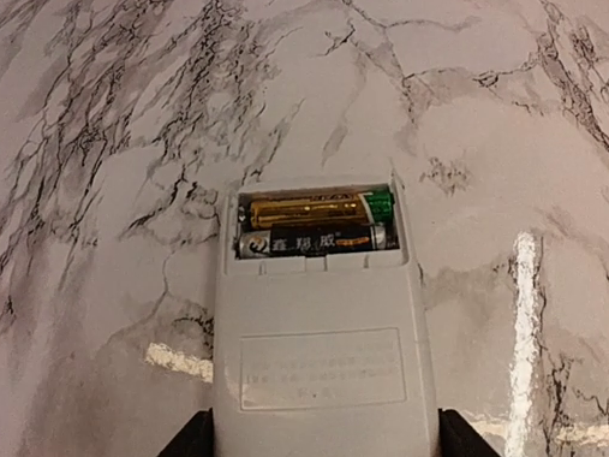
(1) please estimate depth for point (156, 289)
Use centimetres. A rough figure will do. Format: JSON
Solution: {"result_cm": 12}
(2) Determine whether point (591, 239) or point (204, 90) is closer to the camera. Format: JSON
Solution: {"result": "point (591, 239)"}
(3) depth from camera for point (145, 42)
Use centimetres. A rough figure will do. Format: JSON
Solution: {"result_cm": 19}
